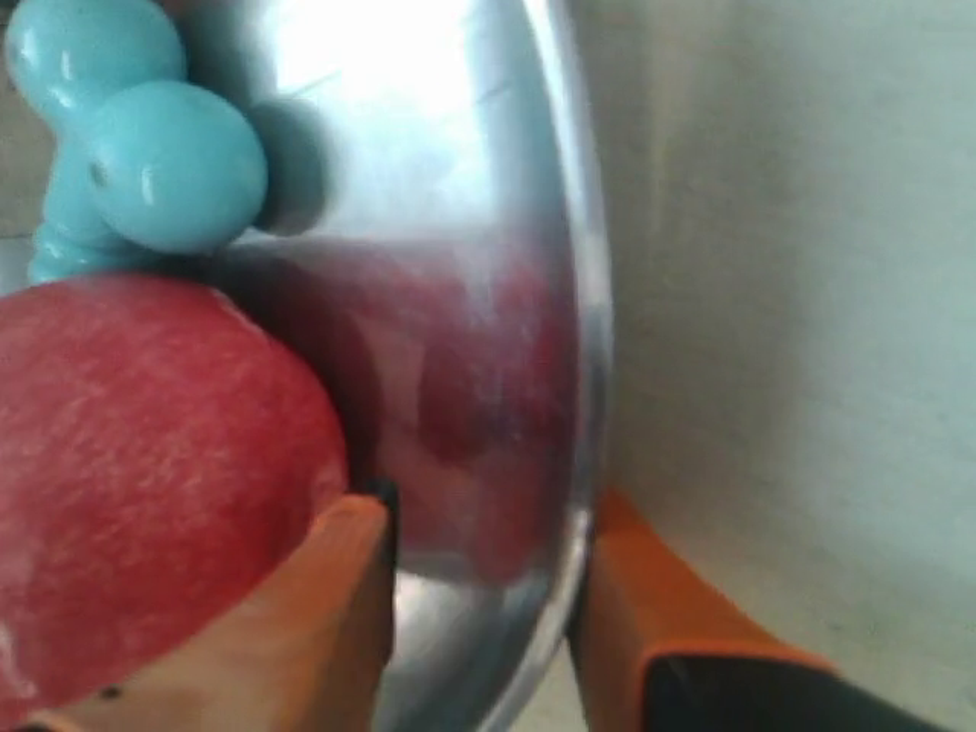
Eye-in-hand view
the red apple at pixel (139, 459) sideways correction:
Left: 4.8 cm
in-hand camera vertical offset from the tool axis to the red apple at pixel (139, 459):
Up: 1.8 cm
